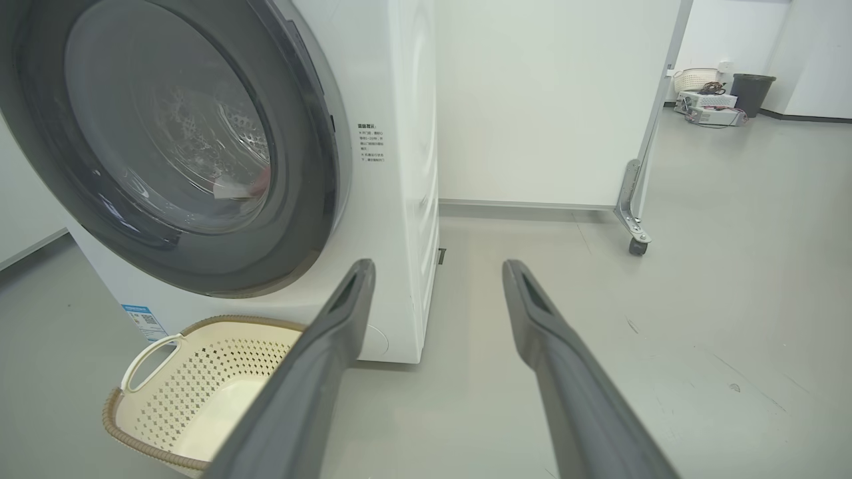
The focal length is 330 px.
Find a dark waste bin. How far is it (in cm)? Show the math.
Pixel: (751, 93)
Edge pixels: (732, 82), (764, 98)
Span in pixels = √((764 − 732)² + (98 − 82)²) = 36 px
Real span ≈ 24.4 cm
Depth = focal length × real span / span in pixels = 330 × 24.4 / 36 = 223.7 cm
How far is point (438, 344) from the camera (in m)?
0.648
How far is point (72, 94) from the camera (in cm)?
38.5
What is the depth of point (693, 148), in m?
1.641
